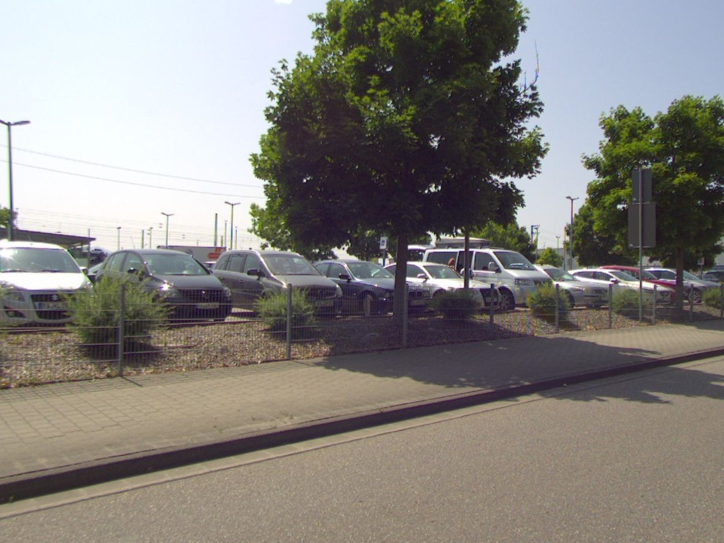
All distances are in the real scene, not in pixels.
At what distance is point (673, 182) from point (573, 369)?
1116cm

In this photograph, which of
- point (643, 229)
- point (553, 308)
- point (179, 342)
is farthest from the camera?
point (643, 229)

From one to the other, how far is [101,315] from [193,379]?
6.07 ft

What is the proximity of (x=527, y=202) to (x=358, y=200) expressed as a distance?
5162 mm

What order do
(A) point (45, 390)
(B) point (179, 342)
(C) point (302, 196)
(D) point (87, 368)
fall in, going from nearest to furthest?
(A) point (45, 390) → (D) point (87, 368) → (B) point (179, 342) → (C) point (302, 196)

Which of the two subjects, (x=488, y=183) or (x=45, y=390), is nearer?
(x=45, y=390)

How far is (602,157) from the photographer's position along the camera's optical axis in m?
20.9

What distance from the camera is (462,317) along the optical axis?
531 inches

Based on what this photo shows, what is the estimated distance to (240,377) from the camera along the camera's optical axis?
7702 millimetres

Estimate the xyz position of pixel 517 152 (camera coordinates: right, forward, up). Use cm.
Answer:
(316, 1229, 231)

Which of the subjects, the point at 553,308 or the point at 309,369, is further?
the point at 553,308

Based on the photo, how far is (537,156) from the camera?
13.3m

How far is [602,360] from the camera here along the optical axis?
997 centimetres

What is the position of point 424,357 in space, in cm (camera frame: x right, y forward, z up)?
(100, 959, -132)

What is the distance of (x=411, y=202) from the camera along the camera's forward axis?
36.7ft

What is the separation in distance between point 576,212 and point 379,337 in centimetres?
5457

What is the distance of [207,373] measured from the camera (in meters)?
7.84

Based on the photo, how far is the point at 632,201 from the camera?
20.4 meters

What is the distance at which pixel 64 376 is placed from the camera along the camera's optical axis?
23.7ft

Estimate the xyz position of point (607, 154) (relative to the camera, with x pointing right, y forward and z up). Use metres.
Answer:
(8.42, 20.83, 3.88)

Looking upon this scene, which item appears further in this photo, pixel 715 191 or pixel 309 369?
pixel 715 191

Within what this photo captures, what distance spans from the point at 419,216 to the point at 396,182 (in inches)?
67.3

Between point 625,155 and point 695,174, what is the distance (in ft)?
7.30
